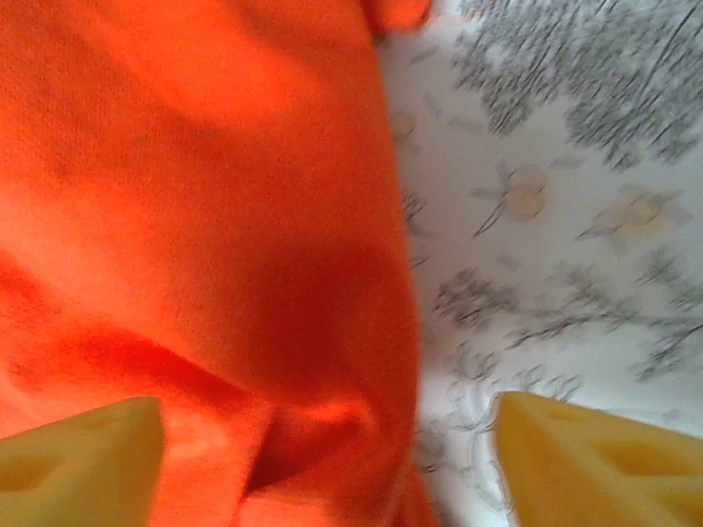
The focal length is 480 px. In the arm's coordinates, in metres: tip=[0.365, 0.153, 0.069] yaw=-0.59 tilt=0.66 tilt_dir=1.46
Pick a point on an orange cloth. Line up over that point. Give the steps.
Orange cloth: pixel (167, 211)
Spot straight below the gripper: (368, 388)
Offset right in the image: about -0.043 m
Offset up in the image: about 0.046 m
Image right, in the arm's axes = (cos(yaw), sin(yaw)) = (cos(-0.59), sin(-0.59)) = (0.831, -0.556)
Image up, in the arm's axes = (-sin(yaw), cos(yaw)) = (0.556, 0.831)
Move = offset right * image right + offset up * image up = -0.043 * (0.831, -0.556) + 0.046 * (0.556, 0.831) = (-0.010, 0.062) m
Target = tip + move = (0.365, 0.153) + (-0.010, 0.062) = (0.355, 0.215) m
Length of the move = sqrt((-0.010)^2 + 0.062^2) = 0.063 m
Lined up to begin with (within 0.02 m)? 0.063 >= 0.02, so no
